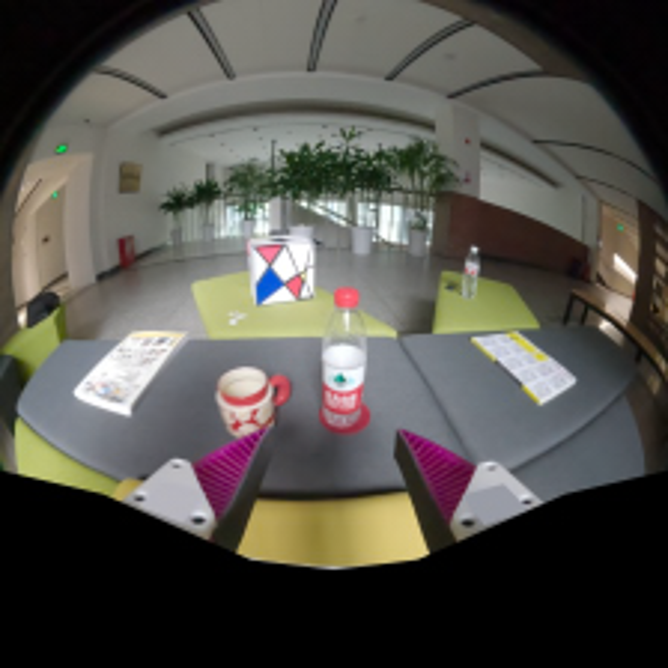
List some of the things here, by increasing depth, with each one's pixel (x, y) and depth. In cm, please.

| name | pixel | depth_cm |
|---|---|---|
| plastic water bottle | [344, 341] | 34.6 |
| red and white mug | [246, 398] | 35.4 |
| white booklet | [120, 377] | 46.1 |
| yellow and white booklet | [541, 377] | 51.1 |
| colorful geometric paper bag | [281, 266] | 82.9 |
| plastic water bottle | [472, 269] | 99.5 |
| green potted plant | [305, 174] | 300.0 |
| green potted plant | [374, 171] | 325.2 |
| red fire extinguisher box | [126, 246] | 346.9 |
| green potted plant | [174, 204] | 472.0 |
| green potted plant | [249, 186] | 507.2 |

